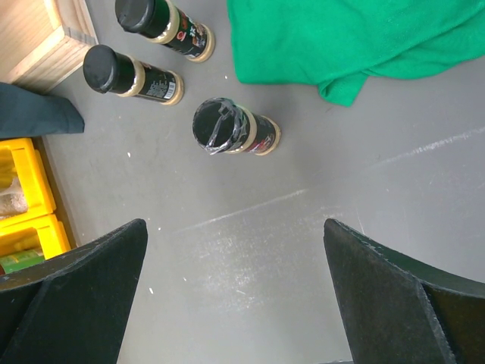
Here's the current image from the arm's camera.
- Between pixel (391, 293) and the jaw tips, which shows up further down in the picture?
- pixel (391, 293)
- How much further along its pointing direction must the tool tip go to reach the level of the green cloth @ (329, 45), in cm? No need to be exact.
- 18 cm
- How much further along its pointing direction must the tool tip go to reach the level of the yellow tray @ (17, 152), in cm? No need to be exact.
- 23 cm
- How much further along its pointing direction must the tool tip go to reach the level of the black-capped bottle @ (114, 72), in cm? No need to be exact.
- 16 cm
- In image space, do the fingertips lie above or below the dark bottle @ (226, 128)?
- below
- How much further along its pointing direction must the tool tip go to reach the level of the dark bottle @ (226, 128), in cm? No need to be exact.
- 9 cm
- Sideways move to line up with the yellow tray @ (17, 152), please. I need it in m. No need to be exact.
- left 0.32 m
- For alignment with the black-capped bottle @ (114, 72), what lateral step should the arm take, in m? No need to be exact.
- left 0.11 m
